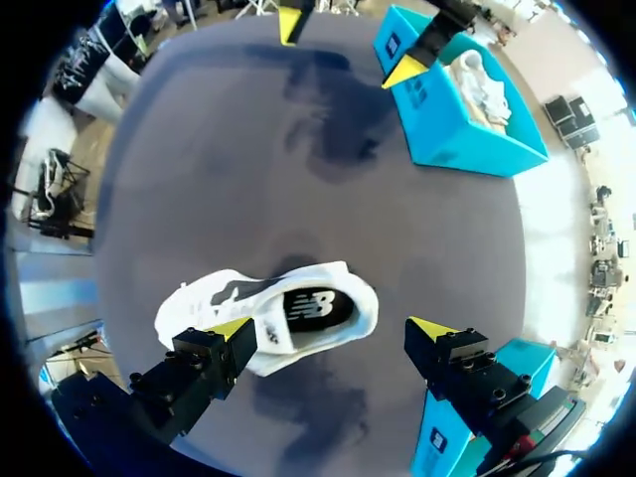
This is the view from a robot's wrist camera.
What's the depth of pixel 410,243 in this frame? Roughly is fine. around 30 centimetres
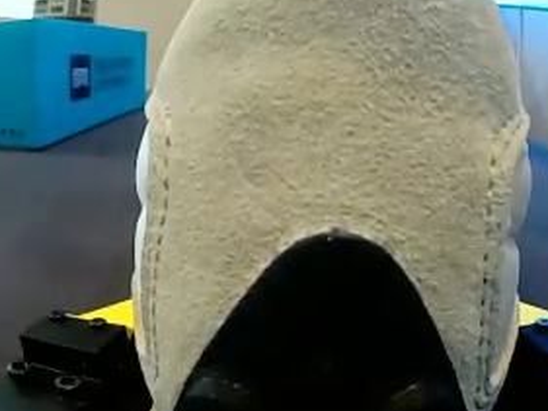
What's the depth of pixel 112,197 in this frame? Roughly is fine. around 29 centimetres
